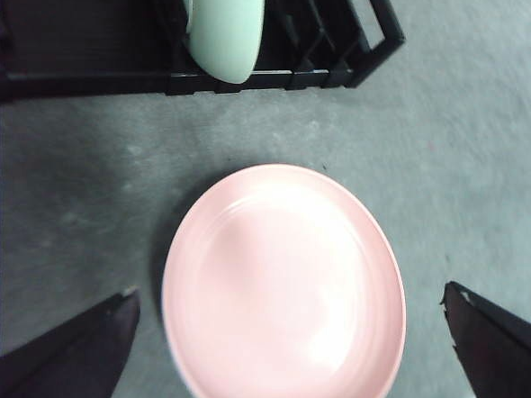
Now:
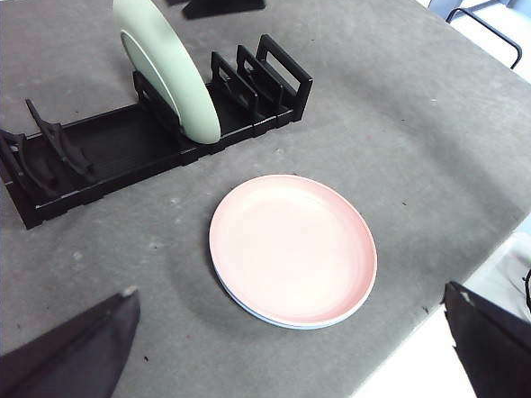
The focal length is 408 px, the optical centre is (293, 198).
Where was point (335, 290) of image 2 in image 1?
[328, 375]
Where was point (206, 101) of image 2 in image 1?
[253, 14]
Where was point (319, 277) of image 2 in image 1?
[311, 348]
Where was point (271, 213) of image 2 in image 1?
[275, 222]
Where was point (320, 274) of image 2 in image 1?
[315, 342]
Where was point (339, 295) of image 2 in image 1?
[332, 387]
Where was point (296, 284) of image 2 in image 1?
[277, 350]
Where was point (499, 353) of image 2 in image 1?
on the gripper
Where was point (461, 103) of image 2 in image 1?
out of view
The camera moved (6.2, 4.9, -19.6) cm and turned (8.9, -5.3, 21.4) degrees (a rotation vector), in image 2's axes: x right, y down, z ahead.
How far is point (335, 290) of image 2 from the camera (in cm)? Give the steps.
Match in image 1: (328, 375)
Lens distortion: small
With the camera's turn undone = (328, 375) rotated by (-8.9, 5.3, -21.4) degrees = (452, 424)
Shift in y = 424 - 290 = 134 px
Pixels from centre = 424 - 198 = 226 px
Depth = (focal length × move down - pixels from centre × move ahead) / shift = (408 × 4.9 - 226 × (-19.6)) / 134 = (1999.2 - (-4429.6)) / 134 = 6428.8 / 134 = 48.0 cm
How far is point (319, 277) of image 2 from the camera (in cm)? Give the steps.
Match in image 1: (311, 348)
Lens distortion: small
With the camera's turn undone = (311, 348) rotated by (-8.9, 5.3, -21.4) degrees = (422, 400)
Shift in y = 400 - 277 = 123 px
Pixels from centre = 400 - 198 = 202 px
Depth = (focal length × move down - pixels from centre × move ahead) / shift = (408 × 4.9 - 202 × (-19.6)) / 123 = (1999.2 - (-3959.2)) / 123 = 5958.4 / 123 = 48.4 cm
